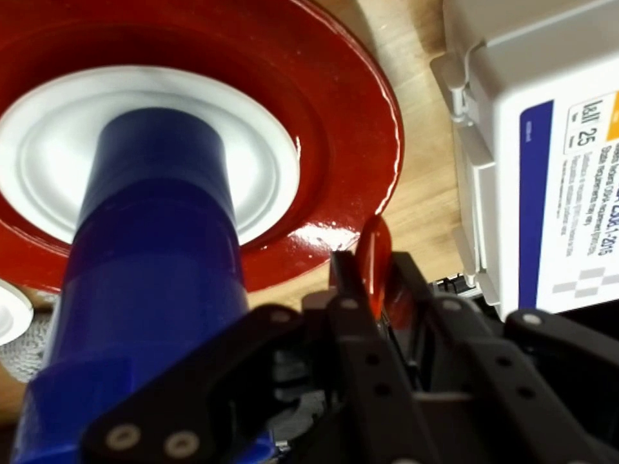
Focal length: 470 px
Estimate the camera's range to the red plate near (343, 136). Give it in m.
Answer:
0.230 m
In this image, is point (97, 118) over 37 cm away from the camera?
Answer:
No
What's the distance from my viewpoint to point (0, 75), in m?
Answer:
0.181 m
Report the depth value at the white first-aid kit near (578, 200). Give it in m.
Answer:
0.209 m
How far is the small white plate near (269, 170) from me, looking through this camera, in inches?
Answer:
9.9 in
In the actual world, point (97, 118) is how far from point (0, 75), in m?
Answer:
0.041 m
